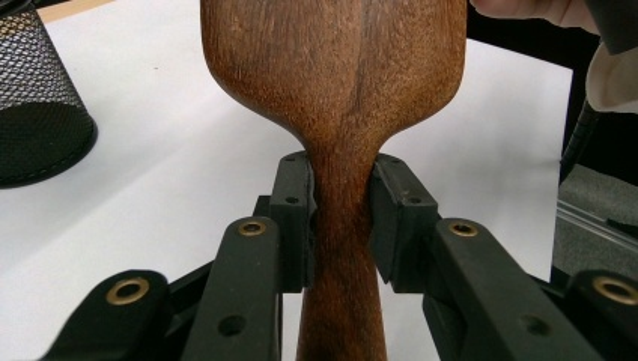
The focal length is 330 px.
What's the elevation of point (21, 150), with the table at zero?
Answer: It's 2.3 cm up.
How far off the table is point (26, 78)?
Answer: It's 6.2 cm up.
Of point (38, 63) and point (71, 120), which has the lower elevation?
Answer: Point (71, 120) is lower.
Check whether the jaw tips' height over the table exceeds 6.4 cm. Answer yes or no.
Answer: yes
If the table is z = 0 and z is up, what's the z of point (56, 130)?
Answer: It's 2.6 cm up.
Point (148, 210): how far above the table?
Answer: It's 0.0 cm up.
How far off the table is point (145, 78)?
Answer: Its height is 0.0 cm.
